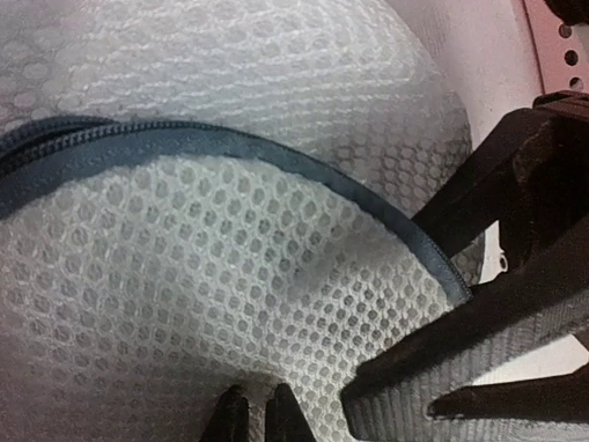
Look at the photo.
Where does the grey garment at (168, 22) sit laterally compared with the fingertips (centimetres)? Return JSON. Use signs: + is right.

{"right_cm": -2.1}

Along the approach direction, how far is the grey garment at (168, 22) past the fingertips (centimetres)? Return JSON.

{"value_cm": 3.2}

